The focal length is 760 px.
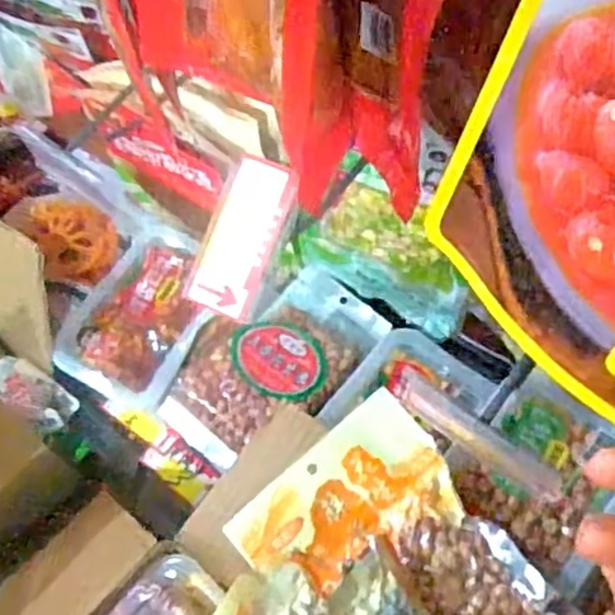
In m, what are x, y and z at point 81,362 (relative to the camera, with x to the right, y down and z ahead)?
(-0.205, 0.049, 0.683)

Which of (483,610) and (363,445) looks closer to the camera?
(483,610)

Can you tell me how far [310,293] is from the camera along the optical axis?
0.735 metres

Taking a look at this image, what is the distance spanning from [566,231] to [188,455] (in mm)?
548

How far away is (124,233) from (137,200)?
0.127ft

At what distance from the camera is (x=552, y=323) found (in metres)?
0.252

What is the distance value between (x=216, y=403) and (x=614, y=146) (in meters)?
0.496

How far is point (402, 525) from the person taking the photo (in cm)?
51.2

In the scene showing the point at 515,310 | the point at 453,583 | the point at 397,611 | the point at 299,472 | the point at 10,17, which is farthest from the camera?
the point at 10,17

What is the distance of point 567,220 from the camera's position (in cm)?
23.2

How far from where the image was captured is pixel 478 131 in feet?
0.829

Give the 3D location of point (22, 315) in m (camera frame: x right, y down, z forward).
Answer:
(-0.261, 0.007, 0.687)

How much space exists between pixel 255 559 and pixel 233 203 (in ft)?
0.829

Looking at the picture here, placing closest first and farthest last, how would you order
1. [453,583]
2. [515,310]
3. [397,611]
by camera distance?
[515,310], [397,611], [453,583]

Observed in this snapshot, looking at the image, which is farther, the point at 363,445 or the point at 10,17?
the point at 10,17

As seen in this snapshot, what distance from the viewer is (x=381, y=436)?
21.34 inches

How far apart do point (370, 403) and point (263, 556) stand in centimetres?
13.0

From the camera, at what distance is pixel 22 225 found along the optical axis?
762mm

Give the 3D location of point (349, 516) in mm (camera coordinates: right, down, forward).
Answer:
(29, 146, 531)

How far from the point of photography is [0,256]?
663mm

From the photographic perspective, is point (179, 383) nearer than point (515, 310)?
No

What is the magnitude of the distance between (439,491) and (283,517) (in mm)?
110

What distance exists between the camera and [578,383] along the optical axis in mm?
254
